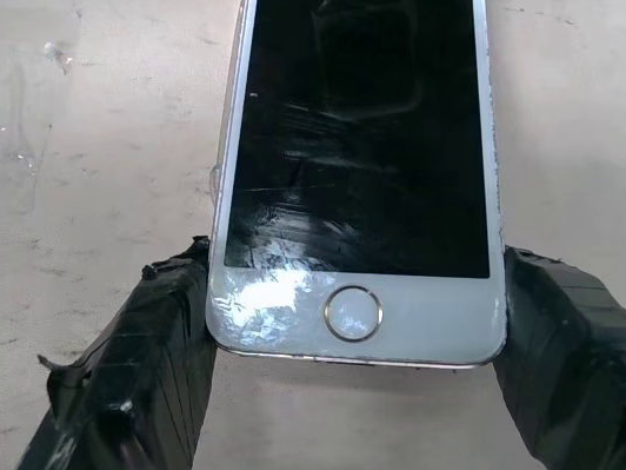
### camera to the smartphone at column 360, row 120 distance pls
Roughly is fine. Tell me briefly.
It's about 9 cm away.

### Along the viewing direction, how far away is the point at column 399, row 243? Roughly is fine. Tell me briefly.
It's about 9 cm away.

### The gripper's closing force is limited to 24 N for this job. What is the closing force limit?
The closing force limit is 24 N.

### What's the camera's distance to the point at column 218, row 212? Roughly is fine. Tell me briefly.
Somewhere near 9 cm.

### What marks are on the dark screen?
The dark screen has smudges and light streaks on it.

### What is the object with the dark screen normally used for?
Calls, messages and apps

### Looking at this photo, what's the depth of the point at column 543, row 167? Roughly is fine. Tell me briefly.
Around 12 cm.

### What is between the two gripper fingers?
A white smartphone

